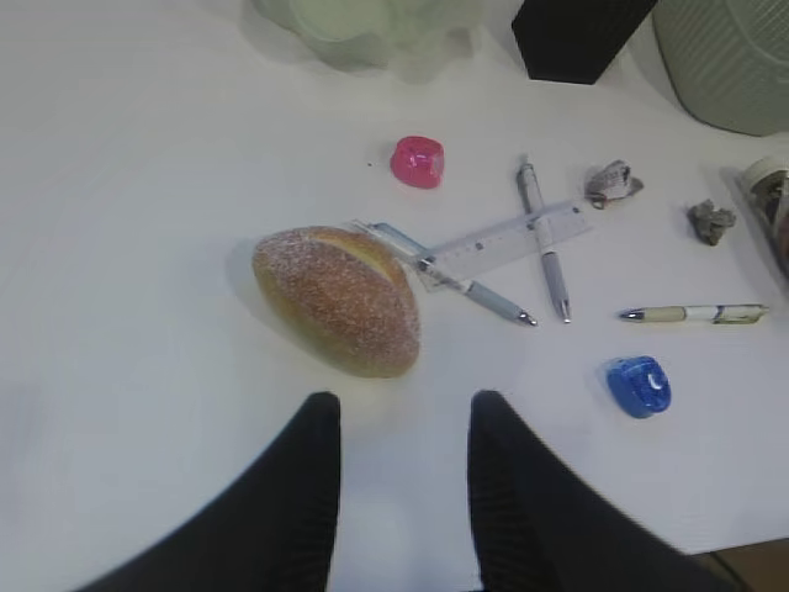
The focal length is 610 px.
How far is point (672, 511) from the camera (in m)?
0.40
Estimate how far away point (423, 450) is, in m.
0.37
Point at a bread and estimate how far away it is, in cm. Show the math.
Position in the image: (329, 280)
Endpoints: (282, 232), (413, 363)
Apparent span = sqrt((413 - 282)^2 + (363 - 232)^2) = 185 px
Real span: about 10.9 cm
Distance = focal length * real span / apparent span = 610 * 10.9 / 185 = 35.9 cm
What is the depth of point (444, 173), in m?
0.47
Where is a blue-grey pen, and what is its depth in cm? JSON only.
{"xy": [527, 178], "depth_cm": 48.8}
